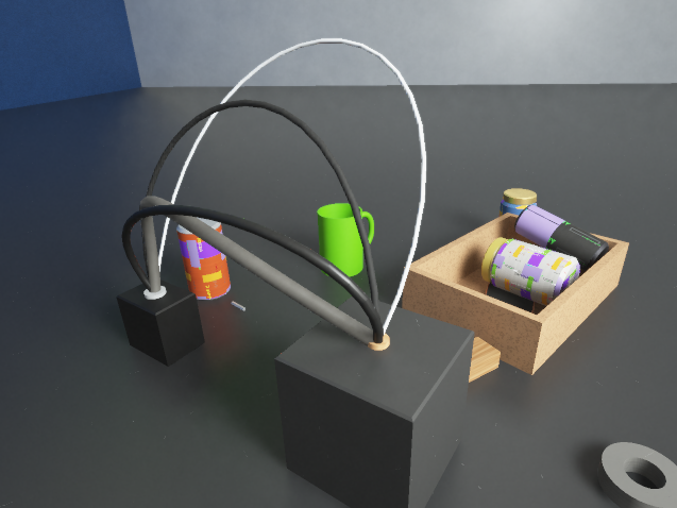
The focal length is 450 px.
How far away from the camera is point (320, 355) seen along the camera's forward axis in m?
0.372

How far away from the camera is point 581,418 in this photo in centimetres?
47.7

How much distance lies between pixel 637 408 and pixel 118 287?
0.762 meters

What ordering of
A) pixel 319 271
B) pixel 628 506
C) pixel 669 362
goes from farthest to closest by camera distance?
pixel 319 271 → pixel 669 362 → pixel 628 506

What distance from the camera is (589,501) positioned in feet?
1.289

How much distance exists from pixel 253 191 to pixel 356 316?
2.870ft

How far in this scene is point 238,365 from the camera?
0.572 metres

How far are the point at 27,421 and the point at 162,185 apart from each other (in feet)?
3.009

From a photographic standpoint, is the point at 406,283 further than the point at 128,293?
Yes

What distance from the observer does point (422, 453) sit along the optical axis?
13.56 inches

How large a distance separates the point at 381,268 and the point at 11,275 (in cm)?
67.3

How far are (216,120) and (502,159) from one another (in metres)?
1.541

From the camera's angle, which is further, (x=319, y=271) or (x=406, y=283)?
(x=319, y=271)

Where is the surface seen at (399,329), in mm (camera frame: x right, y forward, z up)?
(54, 401, -68)

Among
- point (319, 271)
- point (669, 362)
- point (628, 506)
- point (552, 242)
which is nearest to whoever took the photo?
point (628, 506)

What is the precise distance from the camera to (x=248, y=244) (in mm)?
909

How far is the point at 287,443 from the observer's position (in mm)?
412

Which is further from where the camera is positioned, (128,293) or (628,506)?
(128,293)

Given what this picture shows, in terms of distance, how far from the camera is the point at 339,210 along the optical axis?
31.42 inches

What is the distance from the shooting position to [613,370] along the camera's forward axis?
54.2 centimetres

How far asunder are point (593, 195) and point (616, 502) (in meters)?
0.910

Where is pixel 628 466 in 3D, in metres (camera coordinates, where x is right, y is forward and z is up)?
(0.268, 0.414, -0.196)

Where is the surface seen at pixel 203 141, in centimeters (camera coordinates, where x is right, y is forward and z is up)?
(-56.3, 187.0, 46.8)
